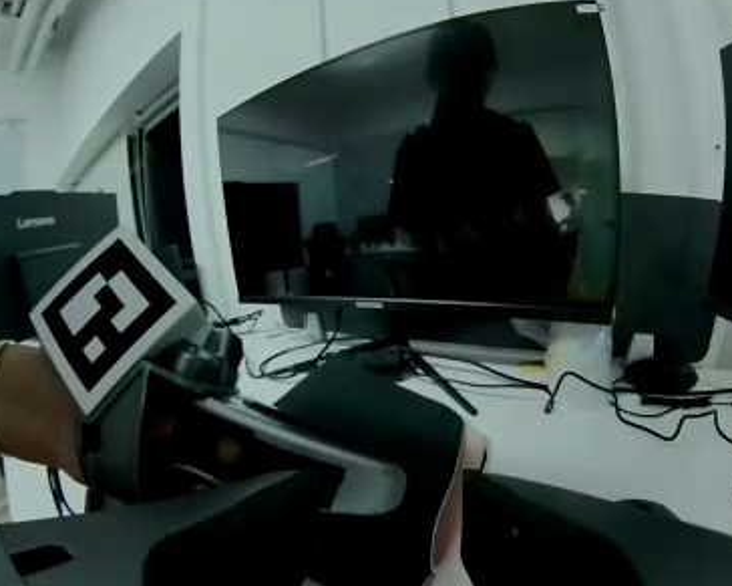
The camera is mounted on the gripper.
- the spot at pixel (157,353) camera range: 10.7 centimeters
- the spot at pixel (202,226) depth: 91.6 centimeters
- the spot at pixel (572,472) observed depth: 21.1 centimeters
- depth at the spot at pixel (222,440): 10.7 centimeters
- distance camera to the spot at pixel (290,317): 67.2 centimeters
- the spot at pixel (596,180) depth estimate: 25.7 centimeters
- straight-line distance the spot at pixel (202,226) to the spot at pixel (222,440): 97.3 centimeters
